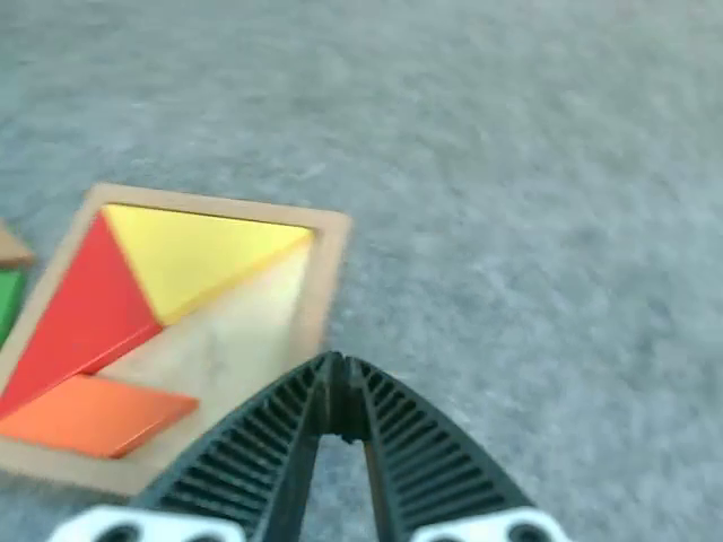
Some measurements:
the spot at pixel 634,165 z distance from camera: 23.0 cm
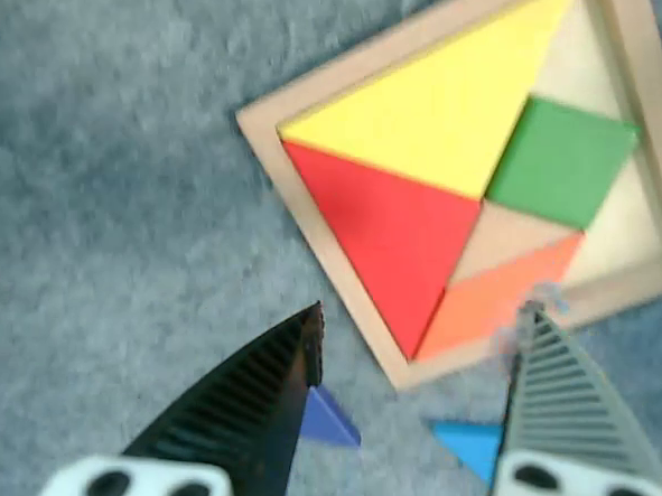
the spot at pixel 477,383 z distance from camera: 20.3 cm
